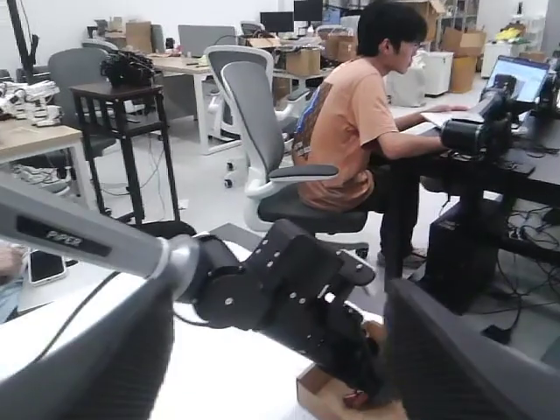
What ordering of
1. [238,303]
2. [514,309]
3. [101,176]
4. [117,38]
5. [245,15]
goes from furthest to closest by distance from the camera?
[245,15]
[117,38]
[101,176]
[514,309]
[238,303]

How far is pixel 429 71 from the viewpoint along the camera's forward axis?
17.556ft

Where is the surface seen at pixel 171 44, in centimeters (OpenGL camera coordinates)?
(-118.9, 158.6, -470.1)

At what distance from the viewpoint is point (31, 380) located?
70 mm

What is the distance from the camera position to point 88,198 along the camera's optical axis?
6.182ft

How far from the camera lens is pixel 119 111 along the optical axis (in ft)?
6.784

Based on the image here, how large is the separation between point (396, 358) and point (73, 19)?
4.840m

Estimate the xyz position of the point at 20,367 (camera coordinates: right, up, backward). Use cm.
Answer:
(-36.5, -24.9, -60.6)

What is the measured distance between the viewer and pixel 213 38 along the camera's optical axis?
3.789 meters

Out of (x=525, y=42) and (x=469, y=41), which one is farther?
(x=525, y=42)

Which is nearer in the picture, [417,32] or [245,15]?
[417,32]

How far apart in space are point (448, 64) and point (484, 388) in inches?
236.18

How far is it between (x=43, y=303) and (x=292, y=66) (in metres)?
2.909

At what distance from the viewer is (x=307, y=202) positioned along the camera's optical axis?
69.29 inches

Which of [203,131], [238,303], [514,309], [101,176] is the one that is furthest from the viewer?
[203,131]

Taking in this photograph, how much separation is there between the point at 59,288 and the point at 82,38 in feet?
13.020

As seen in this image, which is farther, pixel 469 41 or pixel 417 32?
pixel 469 41

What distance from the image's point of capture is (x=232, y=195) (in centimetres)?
290.3

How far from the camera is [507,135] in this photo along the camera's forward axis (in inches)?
49.03

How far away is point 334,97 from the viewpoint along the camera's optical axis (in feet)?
5.100

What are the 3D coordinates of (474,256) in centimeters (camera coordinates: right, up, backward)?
(77.8, -26.9, -174.0)

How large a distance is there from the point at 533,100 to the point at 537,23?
6.588m

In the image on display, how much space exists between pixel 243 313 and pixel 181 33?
4006 mm
